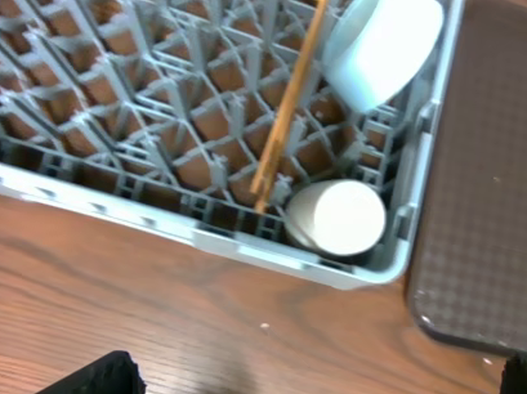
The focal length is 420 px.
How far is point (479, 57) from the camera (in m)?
0.489
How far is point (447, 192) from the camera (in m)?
0.458
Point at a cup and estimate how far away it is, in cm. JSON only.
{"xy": [334, 214], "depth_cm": 32.9}
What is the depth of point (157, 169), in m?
0.395
